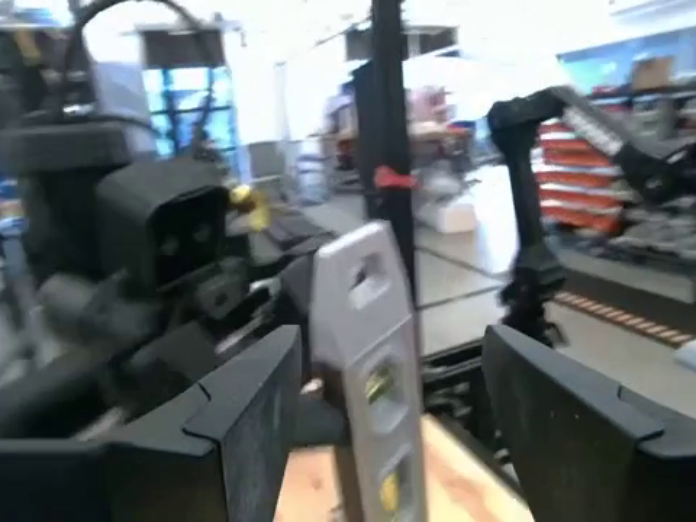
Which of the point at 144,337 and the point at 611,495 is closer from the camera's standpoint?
the point at 611,495

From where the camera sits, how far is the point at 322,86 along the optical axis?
4930 millimetres

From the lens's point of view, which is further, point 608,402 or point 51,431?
point 51,431

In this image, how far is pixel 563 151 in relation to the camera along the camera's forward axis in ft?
12.830

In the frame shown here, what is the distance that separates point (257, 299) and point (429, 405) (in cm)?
49.7

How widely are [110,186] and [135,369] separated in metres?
0.087

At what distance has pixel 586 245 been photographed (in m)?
3.750

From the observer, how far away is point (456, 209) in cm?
496.7

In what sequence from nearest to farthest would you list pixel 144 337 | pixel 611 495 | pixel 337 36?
pixel 611 495 < pixel 144 337 < pixel 337 36

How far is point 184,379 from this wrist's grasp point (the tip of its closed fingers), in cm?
10.1

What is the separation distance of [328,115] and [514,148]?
14.772 ft

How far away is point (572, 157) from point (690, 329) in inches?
72.81

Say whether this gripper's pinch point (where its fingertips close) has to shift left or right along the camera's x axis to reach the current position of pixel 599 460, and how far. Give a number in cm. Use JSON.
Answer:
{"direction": "right", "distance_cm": 2.3}

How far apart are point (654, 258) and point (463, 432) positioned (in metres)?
3.414

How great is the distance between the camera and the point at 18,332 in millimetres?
2195

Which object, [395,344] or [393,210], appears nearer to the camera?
[395,344]

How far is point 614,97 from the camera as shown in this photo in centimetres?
327.5

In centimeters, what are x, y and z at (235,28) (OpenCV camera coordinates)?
(-112.8, -234.2, 475.1)

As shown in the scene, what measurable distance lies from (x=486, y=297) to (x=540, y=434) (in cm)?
329.0

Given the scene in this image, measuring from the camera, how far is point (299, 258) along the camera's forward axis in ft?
0.815

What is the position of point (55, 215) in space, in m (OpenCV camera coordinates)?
(-0.140, -0.022, 0.227)

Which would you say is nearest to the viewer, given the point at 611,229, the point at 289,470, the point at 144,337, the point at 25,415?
the point at 25,415

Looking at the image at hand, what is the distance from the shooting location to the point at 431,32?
5.258 metres

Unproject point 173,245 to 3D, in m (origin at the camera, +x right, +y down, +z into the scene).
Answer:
(-0.076, -0.007, 0.207)

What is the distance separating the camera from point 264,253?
0.251m

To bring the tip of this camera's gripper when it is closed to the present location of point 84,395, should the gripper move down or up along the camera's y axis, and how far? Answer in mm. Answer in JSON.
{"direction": "down", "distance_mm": 28}

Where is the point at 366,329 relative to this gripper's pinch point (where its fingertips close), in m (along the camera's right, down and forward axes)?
(-0.006, 0.004, 0.054)
